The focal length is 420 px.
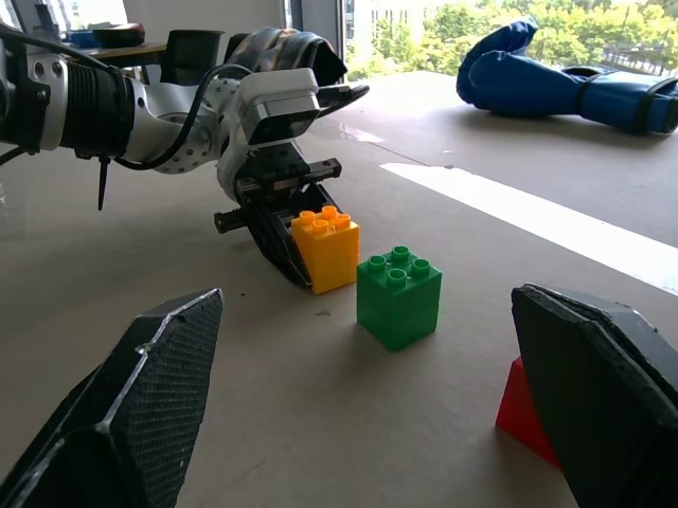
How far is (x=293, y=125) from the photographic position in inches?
11.08

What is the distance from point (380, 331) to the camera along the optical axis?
21.9 centimetres

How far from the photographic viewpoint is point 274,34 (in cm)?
109.7

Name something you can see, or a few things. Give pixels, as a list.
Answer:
- red cube [524, 414]

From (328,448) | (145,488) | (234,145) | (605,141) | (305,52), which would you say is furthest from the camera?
(305,52)

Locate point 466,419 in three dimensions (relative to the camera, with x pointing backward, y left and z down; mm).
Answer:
(-179, -57, 70)

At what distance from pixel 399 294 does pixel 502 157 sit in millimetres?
310

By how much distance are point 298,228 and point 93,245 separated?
17.8 cm

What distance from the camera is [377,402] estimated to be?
0.189 m

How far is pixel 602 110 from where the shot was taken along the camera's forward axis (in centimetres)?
49.8

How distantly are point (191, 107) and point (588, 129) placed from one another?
46.6cm

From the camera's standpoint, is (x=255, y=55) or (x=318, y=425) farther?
(x=255, y=55)

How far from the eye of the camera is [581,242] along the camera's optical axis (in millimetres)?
290

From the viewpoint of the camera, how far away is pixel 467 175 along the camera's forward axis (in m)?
0.406

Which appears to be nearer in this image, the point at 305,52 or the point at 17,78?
the point at 17,78

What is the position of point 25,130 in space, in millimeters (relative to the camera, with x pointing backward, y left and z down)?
(-262, 192, -78)

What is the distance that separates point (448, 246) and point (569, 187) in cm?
15.5

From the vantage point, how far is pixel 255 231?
0.943 feet
